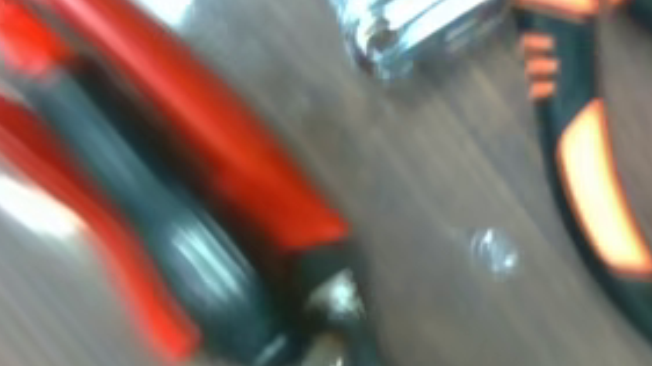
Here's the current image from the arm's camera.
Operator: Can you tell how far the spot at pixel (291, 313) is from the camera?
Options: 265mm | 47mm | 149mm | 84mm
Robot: 149mm
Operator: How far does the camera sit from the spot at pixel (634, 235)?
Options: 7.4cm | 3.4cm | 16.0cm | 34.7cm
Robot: 16.0cm
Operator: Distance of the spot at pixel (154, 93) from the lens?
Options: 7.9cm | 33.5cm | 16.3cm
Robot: 16.3cm
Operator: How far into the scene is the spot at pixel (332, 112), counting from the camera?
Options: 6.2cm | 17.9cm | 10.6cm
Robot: 17.9cm
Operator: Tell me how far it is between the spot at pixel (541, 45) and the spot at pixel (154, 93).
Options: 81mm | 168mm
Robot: 81mm
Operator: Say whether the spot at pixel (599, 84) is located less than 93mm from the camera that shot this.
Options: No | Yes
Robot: No
